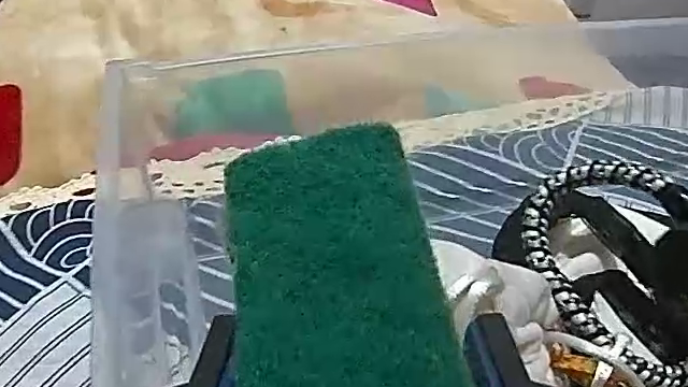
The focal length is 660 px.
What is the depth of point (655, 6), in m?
1.926
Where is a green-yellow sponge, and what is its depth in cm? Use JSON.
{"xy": [352, 377], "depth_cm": 9.7}
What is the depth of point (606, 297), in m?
0.176
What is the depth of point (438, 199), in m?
0.268
